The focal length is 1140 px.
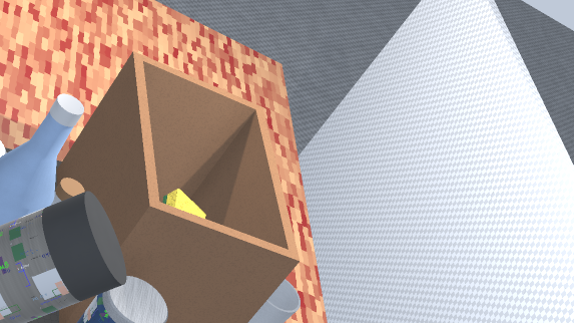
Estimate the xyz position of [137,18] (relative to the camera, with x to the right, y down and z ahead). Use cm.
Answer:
(-26.5, -25.3, 202.2)

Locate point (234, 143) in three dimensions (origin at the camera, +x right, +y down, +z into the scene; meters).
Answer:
(-0.071, -0.024, 1.554)

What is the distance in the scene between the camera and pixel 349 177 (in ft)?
7.047

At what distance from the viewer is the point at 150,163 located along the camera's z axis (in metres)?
1.296

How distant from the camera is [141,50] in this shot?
1945 mm

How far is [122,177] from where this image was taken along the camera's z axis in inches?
52.57

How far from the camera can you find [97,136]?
1463 mm

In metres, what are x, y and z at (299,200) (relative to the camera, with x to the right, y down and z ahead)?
(0.020, 0.064, 1.882)

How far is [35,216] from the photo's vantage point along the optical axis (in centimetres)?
97.4

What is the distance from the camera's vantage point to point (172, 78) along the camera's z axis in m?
1.482

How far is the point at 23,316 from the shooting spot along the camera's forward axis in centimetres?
97.1

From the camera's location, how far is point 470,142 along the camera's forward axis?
1.837 metres
